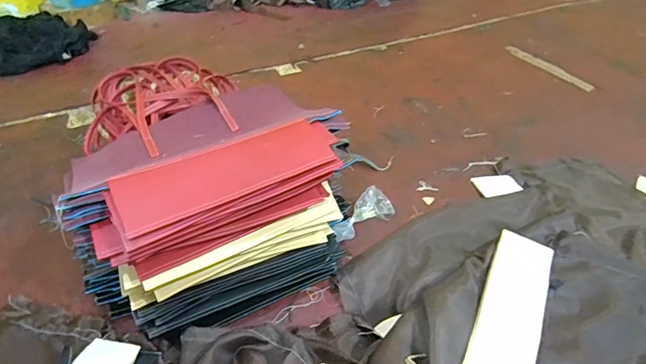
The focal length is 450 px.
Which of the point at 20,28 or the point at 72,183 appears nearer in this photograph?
the point at 72,183

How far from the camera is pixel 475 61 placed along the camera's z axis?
156.3 centimetres

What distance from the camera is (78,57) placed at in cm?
168.3

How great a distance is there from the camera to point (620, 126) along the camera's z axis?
1222mm

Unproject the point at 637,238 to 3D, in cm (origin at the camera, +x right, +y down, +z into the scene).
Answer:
(52.9, 9.7, 80.8)

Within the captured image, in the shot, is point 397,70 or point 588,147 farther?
point 397,70

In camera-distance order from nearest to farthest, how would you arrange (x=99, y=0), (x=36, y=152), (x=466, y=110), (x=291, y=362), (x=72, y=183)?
(x=291, y=362)
(x=72, y=183)
(x=36, y=152)
(x=466, y=110)
(x=99, y=0)

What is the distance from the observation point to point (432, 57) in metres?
1.599

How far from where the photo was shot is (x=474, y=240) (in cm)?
82.3

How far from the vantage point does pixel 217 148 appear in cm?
65.3

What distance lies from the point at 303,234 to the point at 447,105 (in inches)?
31.01

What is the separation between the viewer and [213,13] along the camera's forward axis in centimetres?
207.8

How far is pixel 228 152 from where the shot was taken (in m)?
0.653

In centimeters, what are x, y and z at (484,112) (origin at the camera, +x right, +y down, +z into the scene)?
(43.4, -18.6, 127.7)

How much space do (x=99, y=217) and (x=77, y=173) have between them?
7.24 inches

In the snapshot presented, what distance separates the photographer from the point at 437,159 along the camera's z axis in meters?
1.100

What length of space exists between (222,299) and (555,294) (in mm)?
486

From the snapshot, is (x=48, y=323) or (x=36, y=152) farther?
(x=36, y=152)

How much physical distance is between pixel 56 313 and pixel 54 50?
1.324m

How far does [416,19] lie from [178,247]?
5.465 feet

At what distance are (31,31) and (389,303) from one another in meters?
1.716

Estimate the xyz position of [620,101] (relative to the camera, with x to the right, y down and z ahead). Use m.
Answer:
(0.834, -0.224, 1.361)

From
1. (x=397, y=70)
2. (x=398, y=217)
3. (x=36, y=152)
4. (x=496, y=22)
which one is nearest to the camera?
(x=398, y=217)
